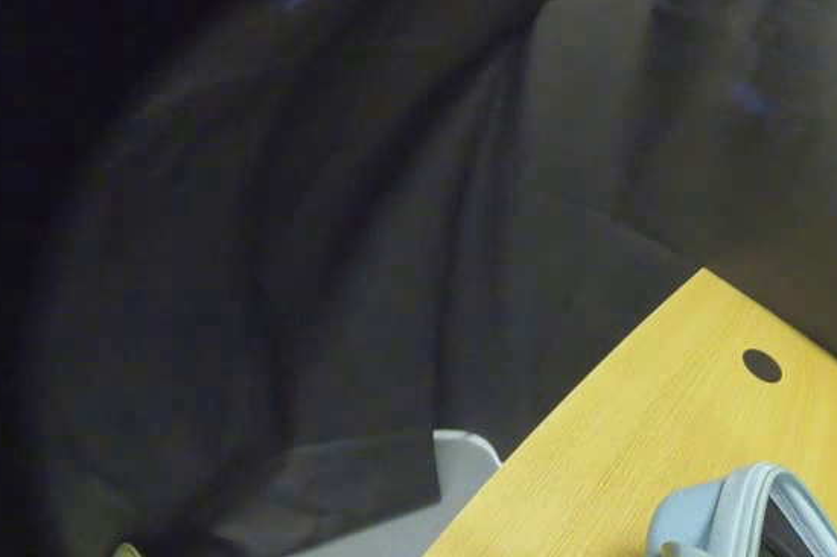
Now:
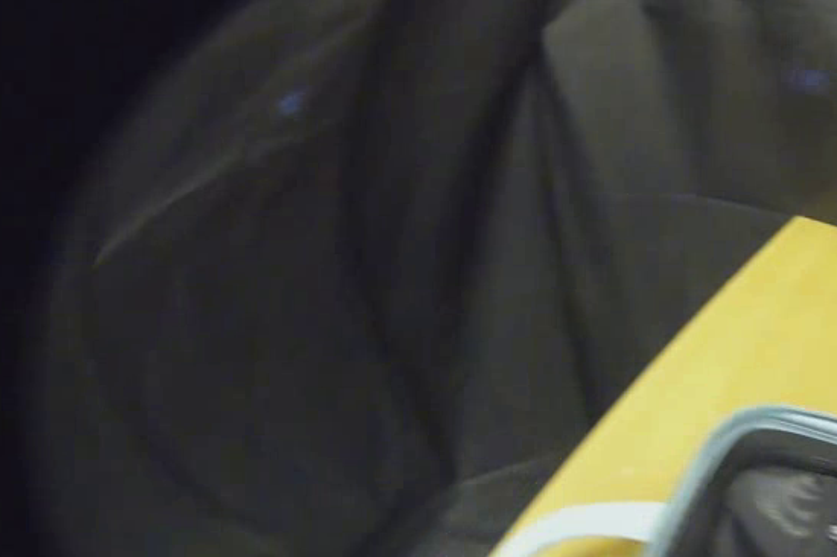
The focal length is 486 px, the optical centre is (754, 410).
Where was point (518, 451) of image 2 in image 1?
[356, 426]
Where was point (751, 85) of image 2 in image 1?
[715, 127]
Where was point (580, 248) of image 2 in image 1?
[477, 237]
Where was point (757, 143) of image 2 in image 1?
[693, 186]
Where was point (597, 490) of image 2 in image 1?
out of view
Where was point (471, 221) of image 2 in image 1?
[383, 185]
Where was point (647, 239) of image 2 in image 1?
[546, 246]
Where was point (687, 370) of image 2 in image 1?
[555, 433]
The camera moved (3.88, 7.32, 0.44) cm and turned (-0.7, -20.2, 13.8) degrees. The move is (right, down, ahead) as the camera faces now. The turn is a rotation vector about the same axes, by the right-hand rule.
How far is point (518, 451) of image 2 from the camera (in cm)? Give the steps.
Same point in image 1: (356, 426)
Lens distortion: too large to triangulate
Depth ≈ 85.9 cm
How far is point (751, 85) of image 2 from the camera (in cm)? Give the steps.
Same point in image 1: (715, 127)
Lens distortion: too large to triangulate
Depth ≈ 48.1 cm
